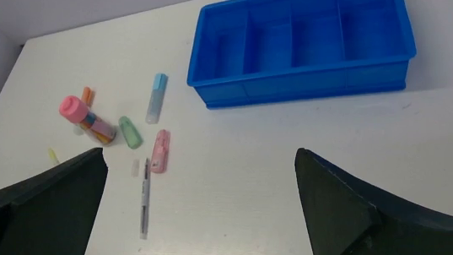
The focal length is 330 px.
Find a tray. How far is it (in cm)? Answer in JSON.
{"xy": [306, 78], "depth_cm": 51.6}
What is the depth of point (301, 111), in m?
0.556
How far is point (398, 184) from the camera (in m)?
0.447
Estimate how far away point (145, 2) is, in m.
0.850
